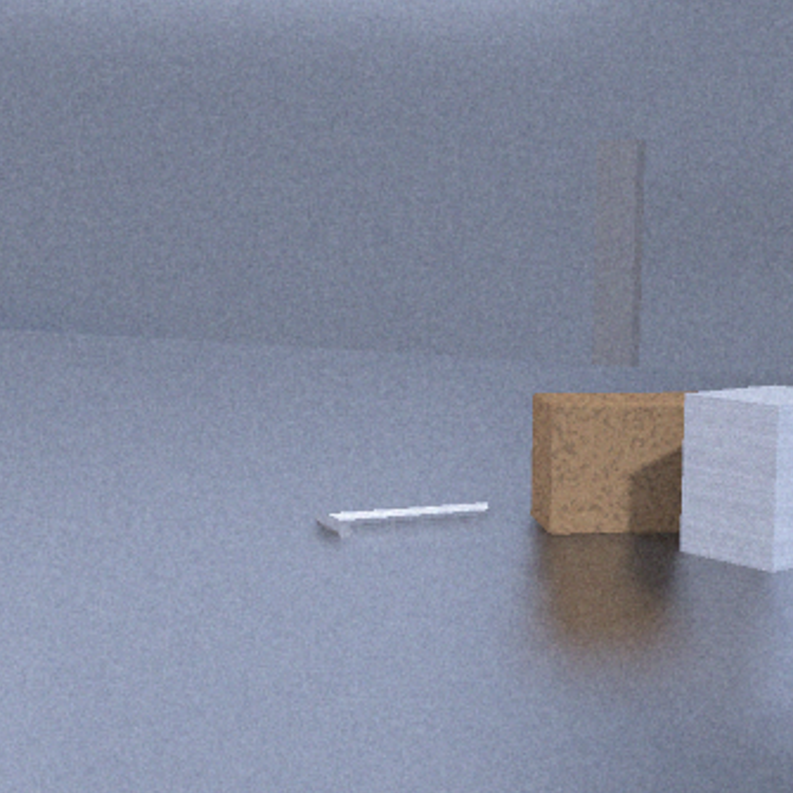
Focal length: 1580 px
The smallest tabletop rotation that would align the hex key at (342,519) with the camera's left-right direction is 21 degrees.
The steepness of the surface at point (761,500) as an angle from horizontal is 90 degrees.
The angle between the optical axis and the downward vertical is 83 degrees.
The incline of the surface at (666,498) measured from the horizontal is 90 degrees.
